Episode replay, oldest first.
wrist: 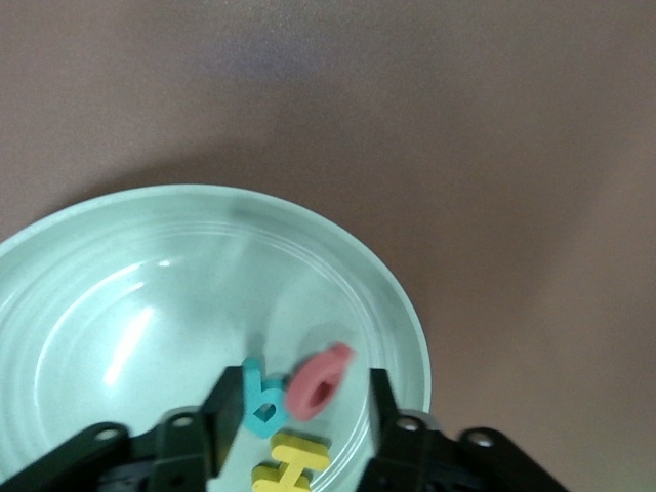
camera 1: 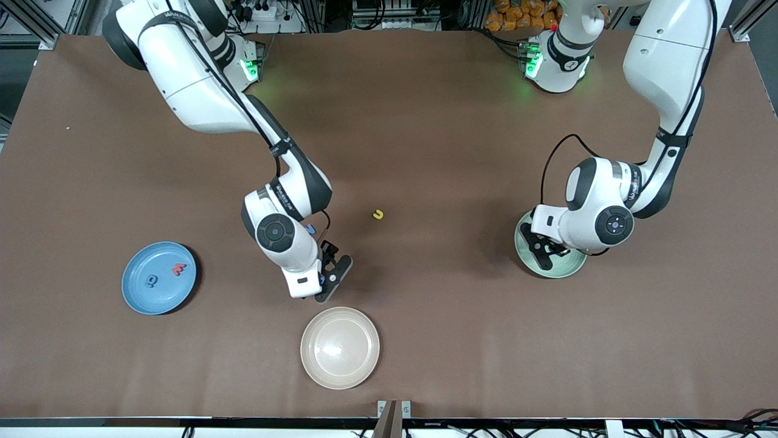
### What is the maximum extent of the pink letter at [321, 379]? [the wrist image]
3.9 centimeters or so.

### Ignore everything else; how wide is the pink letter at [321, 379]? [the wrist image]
Somewhere near 2.0 centimeters.

